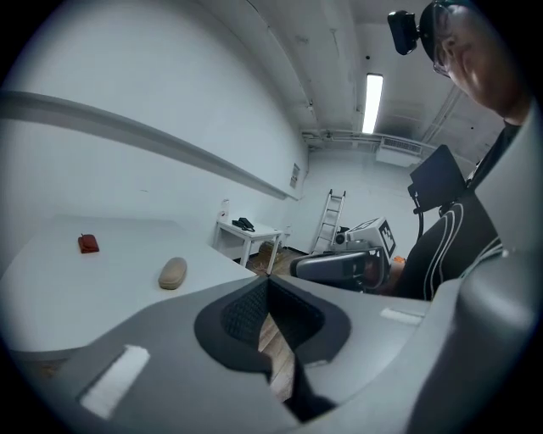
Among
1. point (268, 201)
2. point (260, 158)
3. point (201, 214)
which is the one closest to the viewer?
point (201, 214)

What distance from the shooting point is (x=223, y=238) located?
166.4cm

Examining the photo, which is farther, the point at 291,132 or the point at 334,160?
the point at 334,160

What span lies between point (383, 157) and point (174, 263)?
12.510 ft

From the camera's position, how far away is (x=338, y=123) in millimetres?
2152

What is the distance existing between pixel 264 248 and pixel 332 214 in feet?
6.216

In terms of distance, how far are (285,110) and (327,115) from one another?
87.7 centimetres

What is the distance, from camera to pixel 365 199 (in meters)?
2.731

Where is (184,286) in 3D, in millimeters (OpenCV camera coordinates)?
(-298, 239, 357)

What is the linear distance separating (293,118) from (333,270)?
288.5 centimetres

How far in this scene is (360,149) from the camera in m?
2.766

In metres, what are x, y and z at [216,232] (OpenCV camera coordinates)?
(-0.686, 0.202, 1.519)

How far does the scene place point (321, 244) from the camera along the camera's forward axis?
10.088 feet

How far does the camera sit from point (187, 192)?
109.5 centimetres

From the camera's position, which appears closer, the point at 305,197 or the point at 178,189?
the point at 178,189

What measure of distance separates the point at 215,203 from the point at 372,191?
3.406m

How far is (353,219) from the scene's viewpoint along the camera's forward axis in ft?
9.287

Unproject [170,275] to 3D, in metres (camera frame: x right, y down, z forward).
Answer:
(-0.322, 0.186, 0.322)

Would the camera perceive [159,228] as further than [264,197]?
No

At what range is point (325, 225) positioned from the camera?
308.3cm

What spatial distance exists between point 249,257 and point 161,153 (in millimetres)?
2007

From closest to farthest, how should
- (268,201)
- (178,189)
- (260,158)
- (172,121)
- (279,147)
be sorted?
(172,121) → (178,189) → (260,158) → (279,147) → (268,201)

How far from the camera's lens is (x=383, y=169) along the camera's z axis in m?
2.526
